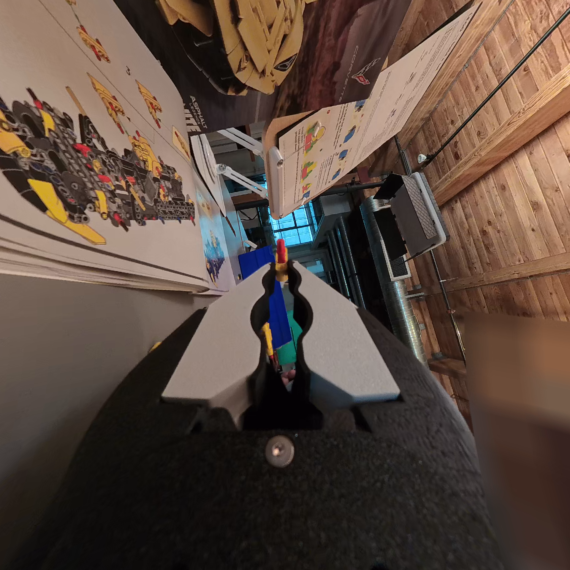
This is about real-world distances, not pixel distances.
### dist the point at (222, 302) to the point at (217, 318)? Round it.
The direct distance between the point at (222, 302) and the point at (217, 318) works out to 1 cm.

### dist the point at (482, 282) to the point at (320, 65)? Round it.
The direct distance between the point at (482, 282) and the point at (320, 65) works out to 327 cm.

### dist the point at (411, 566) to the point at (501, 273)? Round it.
The direct distance between the point at (411, 566) and the point at (501, 273) works out to 326 cm.

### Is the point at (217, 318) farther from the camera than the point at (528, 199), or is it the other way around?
Comparing how far the point at (217, 318) and the point at (528, 199) are from the camera, the farther is the point at (528, 199).

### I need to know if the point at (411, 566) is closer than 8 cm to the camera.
yes

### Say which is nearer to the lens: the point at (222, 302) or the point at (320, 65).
Of the point at (222, 302) and the point at (320, 65), the lower depth value goes to the point at (222, 302).

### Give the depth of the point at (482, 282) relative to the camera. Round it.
The depth at the point at (482, 282) is 269 cm.

